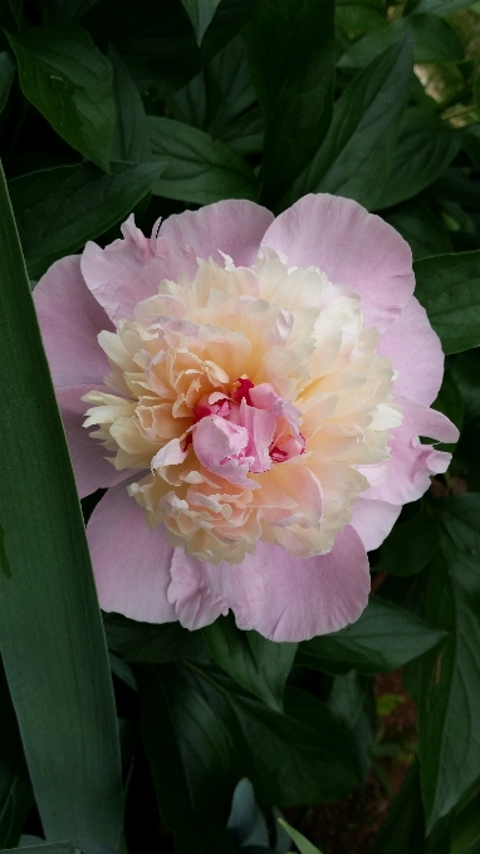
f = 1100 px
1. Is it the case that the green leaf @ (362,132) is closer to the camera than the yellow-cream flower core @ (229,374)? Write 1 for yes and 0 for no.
0
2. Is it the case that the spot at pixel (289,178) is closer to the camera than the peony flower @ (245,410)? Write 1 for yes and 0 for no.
0
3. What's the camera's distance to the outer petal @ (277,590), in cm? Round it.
about 37 centimeters
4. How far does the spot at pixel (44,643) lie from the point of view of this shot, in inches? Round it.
about 13 inches
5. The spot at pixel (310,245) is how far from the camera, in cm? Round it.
about 36 centimeters
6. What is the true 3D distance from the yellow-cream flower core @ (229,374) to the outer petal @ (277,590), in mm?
about 79 millimeters
